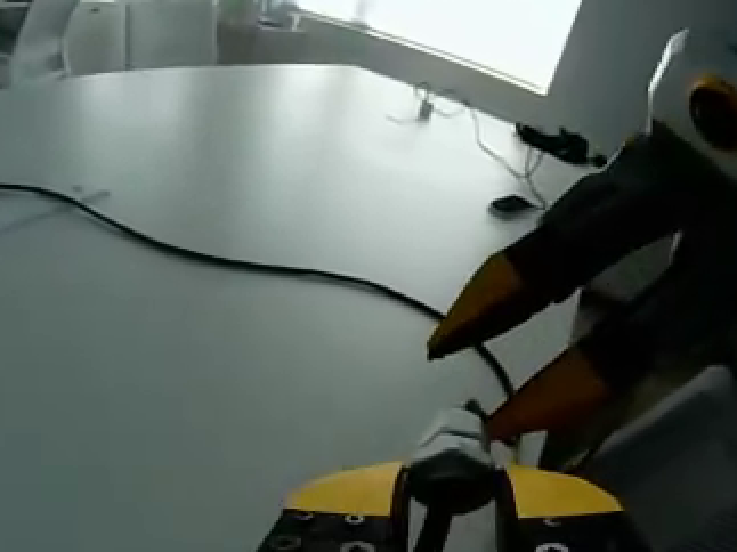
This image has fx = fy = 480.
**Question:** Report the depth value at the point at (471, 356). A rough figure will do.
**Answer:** 0.47 m

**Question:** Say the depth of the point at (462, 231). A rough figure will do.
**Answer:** 0.74 m

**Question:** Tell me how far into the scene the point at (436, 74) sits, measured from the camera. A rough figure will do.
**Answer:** 2.35 m

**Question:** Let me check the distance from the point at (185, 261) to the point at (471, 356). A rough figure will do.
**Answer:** 0.31 m

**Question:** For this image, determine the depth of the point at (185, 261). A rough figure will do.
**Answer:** 0.49 m

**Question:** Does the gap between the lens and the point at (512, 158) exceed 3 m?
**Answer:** Nope

